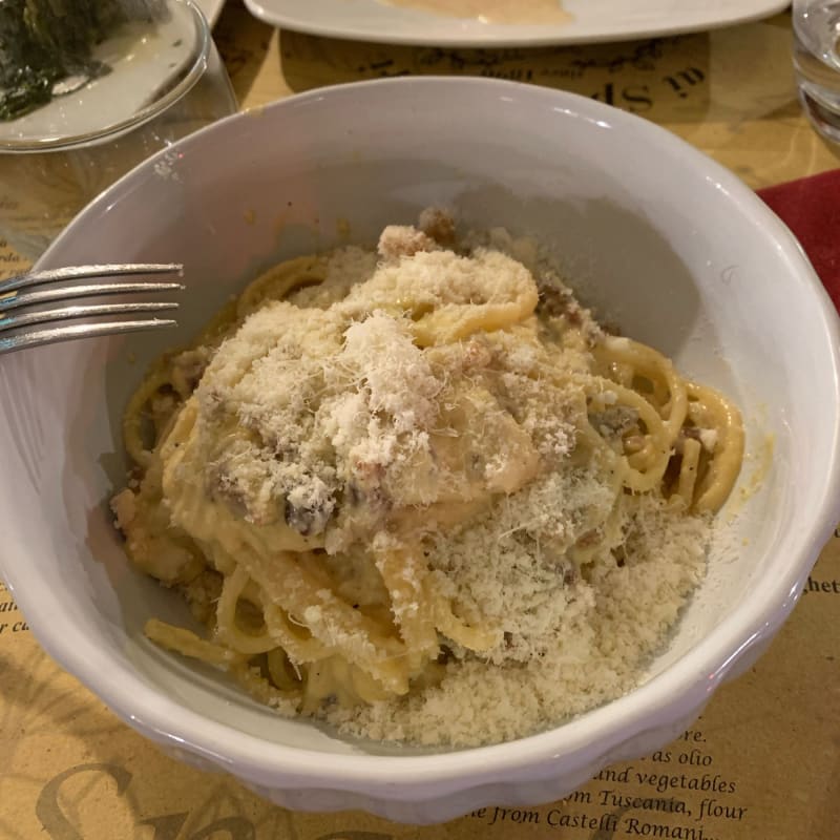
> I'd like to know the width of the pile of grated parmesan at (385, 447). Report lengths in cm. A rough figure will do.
8 centimetres
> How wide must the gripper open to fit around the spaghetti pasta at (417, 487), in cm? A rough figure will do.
13 centimetres
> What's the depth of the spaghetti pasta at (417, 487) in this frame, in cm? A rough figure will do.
26 centimetres
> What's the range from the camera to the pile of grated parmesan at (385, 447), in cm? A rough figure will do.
26 centimetres
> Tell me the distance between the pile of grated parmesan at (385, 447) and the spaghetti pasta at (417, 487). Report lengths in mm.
11 millimetres
